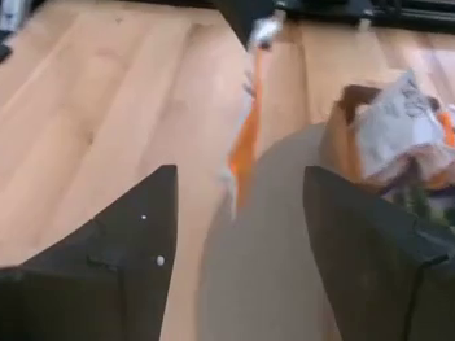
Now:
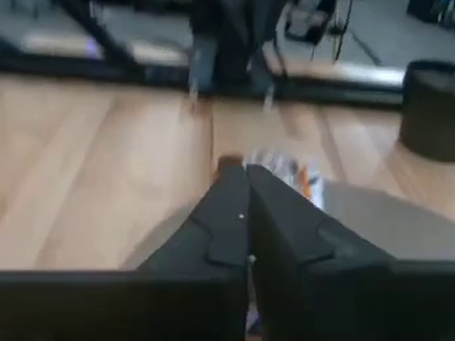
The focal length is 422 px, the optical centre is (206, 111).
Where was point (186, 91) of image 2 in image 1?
[269, 13]
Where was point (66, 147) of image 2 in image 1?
[148, 72]
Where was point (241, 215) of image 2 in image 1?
on the gripper
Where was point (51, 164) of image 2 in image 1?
[134, 90]
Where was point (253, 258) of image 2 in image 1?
on the gripper
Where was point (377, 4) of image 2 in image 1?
out of view
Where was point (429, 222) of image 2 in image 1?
out of view
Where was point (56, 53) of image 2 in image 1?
out of view
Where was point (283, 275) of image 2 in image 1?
on the gripper
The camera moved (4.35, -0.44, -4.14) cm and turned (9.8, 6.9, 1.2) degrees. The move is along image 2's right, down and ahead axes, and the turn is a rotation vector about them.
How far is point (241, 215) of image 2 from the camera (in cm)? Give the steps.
Same point in image 1: it moves with the camera, so can't triangulate
Depth ≈ 7.6 cm
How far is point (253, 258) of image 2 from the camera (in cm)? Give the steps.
Same point in image 1: it moves with the camera, so can't triangulate
Depth ≈ 8.7 cm
